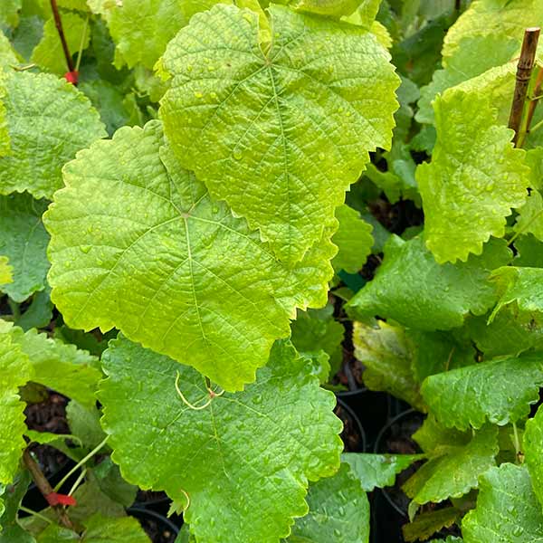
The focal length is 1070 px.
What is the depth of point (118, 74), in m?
0.819
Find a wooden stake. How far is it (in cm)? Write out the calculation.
Pixel: (523, 78)
Edges: (515, 145), (533, 27)
Span in the image = √((533 − 515)² + (145 − 27)²) = 119 px
Actual span ≈ 6.5 cm
Distance = focal length × actual span / span in the image = 1070 × 6.5 / 119 = 58.4 cm
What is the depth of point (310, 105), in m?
0.503
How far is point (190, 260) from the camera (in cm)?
51.7
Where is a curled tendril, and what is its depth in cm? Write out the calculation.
Pixel: (194, 405)
Edges: (176, 389), (212, 400)
Span in the image = √((212 − 176)² + (400 − 389)²) = 38 px
Actual span ≈ 2.0 cm
Distance = focal length × actual span / span in the image = 1070 × 2.0 / 38 = 56.3 cm
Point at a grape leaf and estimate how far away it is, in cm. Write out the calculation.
Pixel: (169, 260)
Edges: (63, 189), (283, 336)
Span in the image = √((283 − 63)² + (336 − 189)²) = 265 px
Actual span ≈ 12.7 cm
Distance = focal length × actual span / span in the image = 1070 × 12.7 / 265 = 51.3 cm
